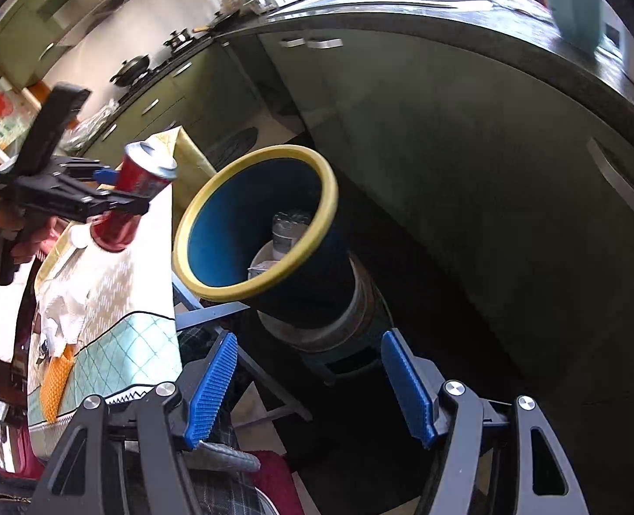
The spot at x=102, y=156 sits 53.3 inches from the camera.
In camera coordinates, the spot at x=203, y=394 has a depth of 2.8 inches.
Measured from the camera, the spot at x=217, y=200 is 15.6 inches away.
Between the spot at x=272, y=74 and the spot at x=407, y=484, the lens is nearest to the spot at x=407, y=484.
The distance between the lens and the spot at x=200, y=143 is 68.8 inches.
